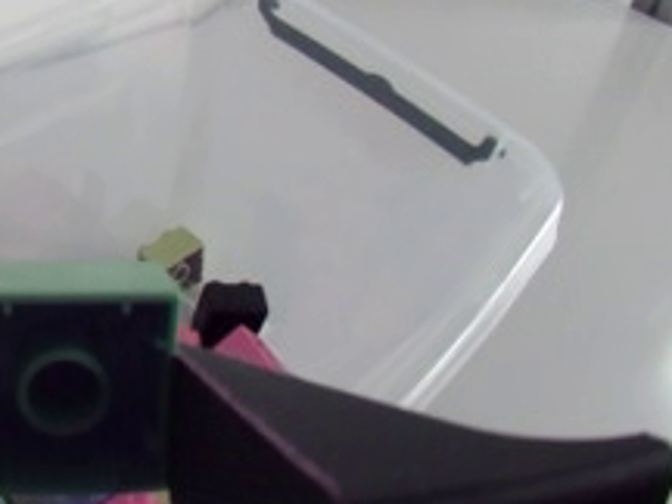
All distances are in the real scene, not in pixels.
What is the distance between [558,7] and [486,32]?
0.533ft

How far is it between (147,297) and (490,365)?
353 mm

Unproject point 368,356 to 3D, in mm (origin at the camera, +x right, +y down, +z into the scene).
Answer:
(20, 57, 395)

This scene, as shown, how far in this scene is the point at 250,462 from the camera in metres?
0.070

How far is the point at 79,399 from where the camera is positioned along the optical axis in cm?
9.5

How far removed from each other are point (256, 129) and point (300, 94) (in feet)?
0.106

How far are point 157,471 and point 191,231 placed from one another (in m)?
0.290

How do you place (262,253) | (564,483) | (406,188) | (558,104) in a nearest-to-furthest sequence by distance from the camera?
(564,483)
(406,188)
(262,253)
(558,104)

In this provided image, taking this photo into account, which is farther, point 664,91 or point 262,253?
point 664,91

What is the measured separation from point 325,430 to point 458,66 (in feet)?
1.952

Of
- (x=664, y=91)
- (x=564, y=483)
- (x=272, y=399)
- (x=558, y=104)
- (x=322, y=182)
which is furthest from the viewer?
(x=664, y=91)

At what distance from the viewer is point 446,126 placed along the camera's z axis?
0.897 feet

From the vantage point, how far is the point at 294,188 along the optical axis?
33.3cm

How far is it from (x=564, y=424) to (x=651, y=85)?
0.460 m

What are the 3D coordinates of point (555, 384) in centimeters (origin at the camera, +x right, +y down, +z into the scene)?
(14.2, 8.2, 42.5)

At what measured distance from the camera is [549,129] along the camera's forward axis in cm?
60.0

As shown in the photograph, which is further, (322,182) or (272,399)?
(322,182)

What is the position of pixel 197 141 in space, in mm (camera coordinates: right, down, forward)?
(-69, -55, 345)

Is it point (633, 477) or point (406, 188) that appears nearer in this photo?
point (633, 477)

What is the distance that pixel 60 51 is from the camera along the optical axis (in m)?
0.243

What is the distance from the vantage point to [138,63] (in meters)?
0.285

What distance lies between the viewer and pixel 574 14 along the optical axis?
2.547 ft

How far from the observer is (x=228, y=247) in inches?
15.00
